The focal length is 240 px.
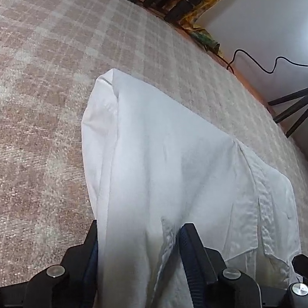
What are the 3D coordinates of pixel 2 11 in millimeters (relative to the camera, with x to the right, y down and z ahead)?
(-126, -125, 145)

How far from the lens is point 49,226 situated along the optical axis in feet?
0.344

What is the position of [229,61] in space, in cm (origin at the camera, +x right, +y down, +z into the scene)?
(17.2, -21.0, 49.2)

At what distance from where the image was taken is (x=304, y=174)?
1.842ft

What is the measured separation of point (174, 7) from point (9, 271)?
0.411 m

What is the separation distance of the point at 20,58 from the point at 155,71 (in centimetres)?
14.0

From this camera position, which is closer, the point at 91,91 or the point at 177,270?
the point at 177,270

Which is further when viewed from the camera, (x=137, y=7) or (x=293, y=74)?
(x=293, y=74)

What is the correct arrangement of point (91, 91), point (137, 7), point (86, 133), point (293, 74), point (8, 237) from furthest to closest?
point (293, 74)
point (137, 7)
point (91, 91)
point (86, 133)
point (8, 237)

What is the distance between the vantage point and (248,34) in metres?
0.437

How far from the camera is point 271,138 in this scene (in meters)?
0.431

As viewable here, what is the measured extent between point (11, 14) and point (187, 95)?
20.0cm

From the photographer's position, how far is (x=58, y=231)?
0.350ft

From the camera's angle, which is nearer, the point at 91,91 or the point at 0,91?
the point at 0,91

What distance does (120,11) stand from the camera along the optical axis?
0.269m

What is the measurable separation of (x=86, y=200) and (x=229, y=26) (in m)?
0.461

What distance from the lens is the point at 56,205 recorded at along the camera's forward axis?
11.3 centimetres

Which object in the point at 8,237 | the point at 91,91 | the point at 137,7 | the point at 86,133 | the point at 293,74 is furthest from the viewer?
the point at 293,74

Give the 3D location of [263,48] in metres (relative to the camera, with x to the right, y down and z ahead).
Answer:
(0.248, -0.239, 0.460)

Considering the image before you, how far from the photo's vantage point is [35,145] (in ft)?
0.394

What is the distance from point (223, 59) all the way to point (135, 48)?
0.277 m

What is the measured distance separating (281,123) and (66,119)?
59.8 cm

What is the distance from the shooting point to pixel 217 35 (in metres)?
0.445
